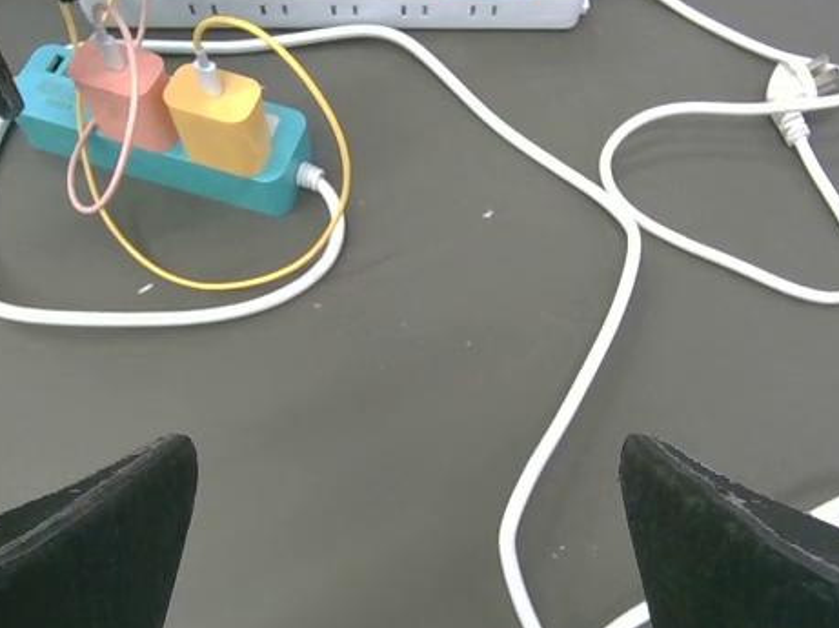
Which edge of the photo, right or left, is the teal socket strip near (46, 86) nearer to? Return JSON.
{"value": "left"}

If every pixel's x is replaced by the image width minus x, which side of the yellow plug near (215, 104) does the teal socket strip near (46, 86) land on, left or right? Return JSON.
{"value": "right"}

